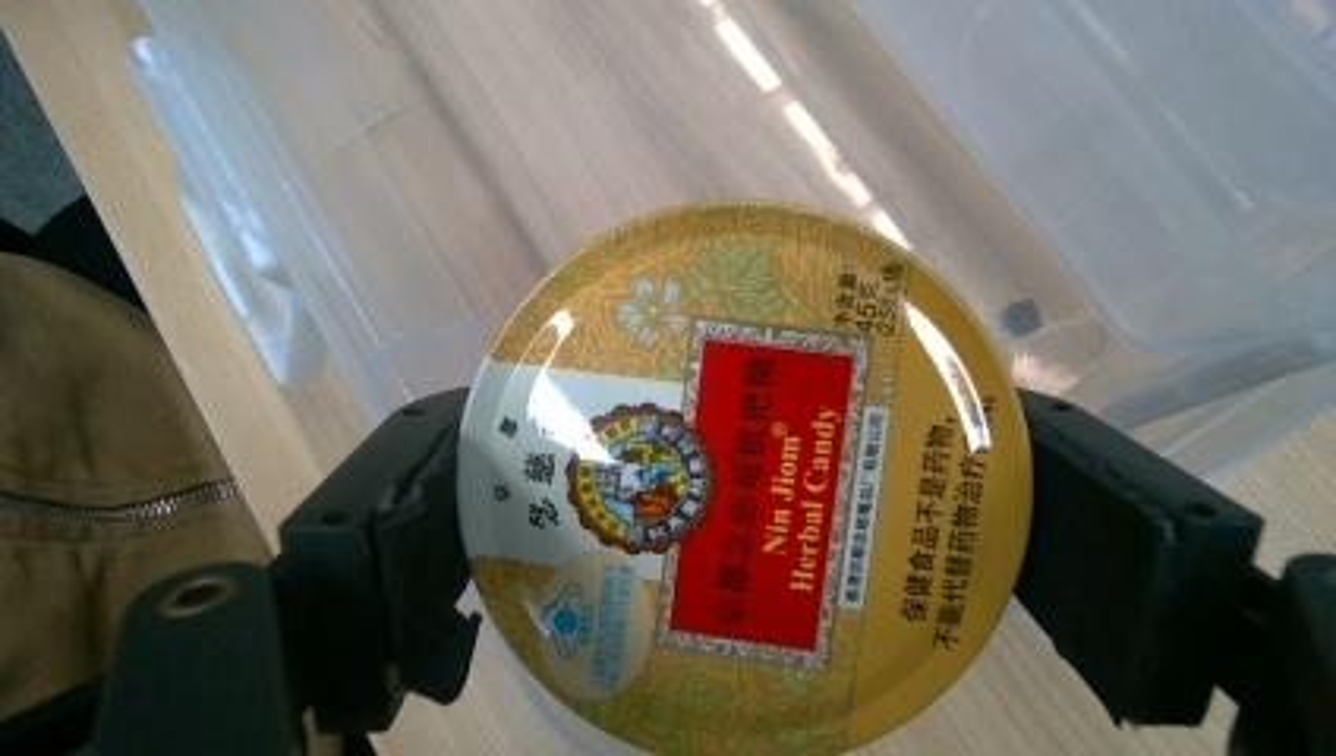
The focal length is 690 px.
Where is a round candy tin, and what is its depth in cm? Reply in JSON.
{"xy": [745, 452], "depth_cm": 7.9}
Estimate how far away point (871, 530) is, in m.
0.078
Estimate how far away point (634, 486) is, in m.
0.080
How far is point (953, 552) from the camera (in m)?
0.077
